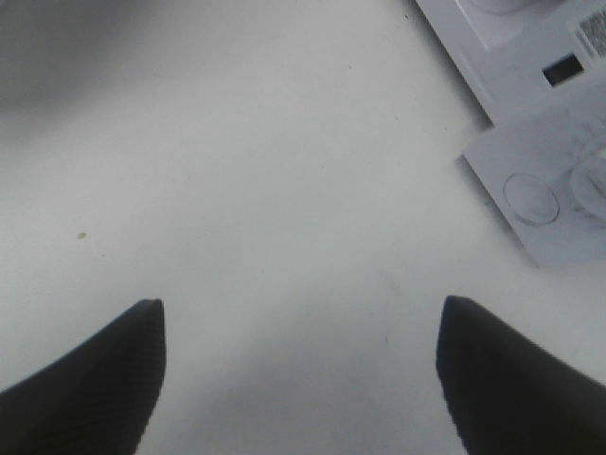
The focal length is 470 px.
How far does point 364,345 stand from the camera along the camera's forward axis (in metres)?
0.29

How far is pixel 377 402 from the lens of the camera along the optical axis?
285 mm

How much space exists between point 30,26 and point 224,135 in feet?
0.41

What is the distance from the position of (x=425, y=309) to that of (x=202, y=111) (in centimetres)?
18.9

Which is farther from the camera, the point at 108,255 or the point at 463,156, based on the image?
the point at 463,156

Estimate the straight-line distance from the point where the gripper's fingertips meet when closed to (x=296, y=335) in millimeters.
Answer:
166

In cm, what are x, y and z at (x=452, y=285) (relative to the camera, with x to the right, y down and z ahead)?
(9.8, 5.1, 31.4)

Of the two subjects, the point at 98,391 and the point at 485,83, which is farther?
the point at 485,83

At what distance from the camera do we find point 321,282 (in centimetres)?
29.1

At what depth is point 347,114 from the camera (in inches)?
12.59

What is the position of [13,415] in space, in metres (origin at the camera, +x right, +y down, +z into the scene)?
(-0.042, 0.030, 0.069)

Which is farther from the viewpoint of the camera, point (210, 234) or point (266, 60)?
point (266, 60)

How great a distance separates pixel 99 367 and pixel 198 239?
195mm

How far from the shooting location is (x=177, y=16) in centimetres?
30.3

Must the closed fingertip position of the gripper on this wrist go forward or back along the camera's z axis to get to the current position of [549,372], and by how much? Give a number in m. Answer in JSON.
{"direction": "back", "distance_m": 0.037}

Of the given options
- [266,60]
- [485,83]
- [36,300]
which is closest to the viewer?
[36,300]

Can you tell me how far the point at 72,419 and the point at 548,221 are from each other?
28.8 centimetres

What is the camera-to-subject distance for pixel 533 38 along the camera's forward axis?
0.773 feet

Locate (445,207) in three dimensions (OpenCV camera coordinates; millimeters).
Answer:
(98, -1, 325)

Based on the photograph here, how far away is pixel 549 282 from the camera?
1.095ft

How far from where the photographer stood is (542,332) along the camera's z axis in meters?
0.32

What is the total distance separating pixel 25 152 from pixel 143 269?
0.299 ft

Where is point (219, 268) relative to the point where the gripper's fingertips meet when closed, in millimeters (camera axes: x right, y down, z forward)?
(-49, 4, 156)

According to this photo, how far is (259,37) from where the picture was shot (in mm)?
315

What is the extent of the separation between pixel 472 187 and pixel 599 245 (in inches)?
3.44

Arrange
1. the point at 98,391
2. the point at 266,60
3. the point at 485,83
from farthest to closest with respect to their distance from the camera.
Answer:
1. the point at 266,60
2. the point at 485,83
3. the point at 98,391

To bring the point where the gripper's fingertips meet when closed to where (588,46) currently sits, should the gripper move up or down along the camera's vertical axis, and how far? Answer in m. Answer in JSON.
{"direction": "up", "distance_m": 0.104}
